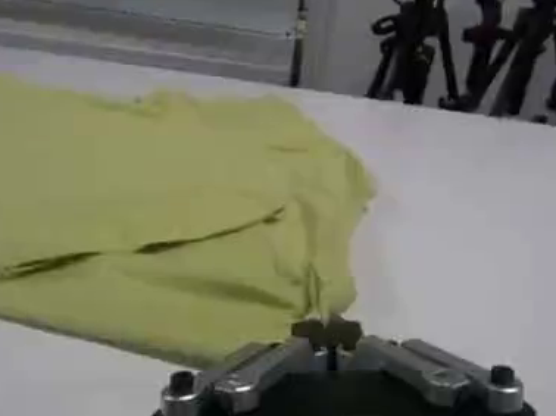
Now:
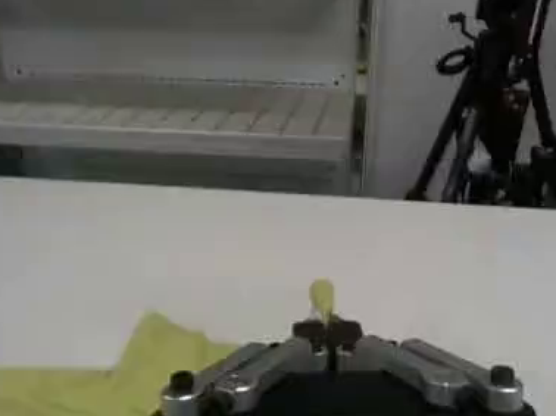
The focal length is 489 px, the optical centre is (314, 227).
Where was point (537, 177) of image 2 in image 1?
hidden
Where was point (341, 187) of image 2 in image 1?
hidden
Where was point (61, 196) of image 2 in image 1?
[65, 64]
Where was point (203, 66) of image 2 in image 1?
[170, 7]
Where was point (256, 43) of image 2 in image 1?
out of view
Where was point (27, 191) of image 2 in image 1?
[38, 58]
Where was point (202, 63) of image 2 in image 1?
[169, 4]
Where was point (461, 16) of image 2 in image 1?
out of view
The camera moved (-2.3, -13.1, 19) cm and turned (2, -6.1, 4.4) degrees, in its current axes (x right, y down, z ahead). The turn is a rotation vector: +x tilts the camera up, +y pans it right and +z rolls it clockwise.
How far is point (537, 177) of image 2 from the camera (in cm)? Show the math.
In image 1: hidden, so can't triangulate
Depth ≈ 86.0 cm
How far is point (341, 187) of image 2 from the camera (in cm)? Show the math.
In image 1: hidden, so can't triangulate
Depth ≈ 119.5 cm
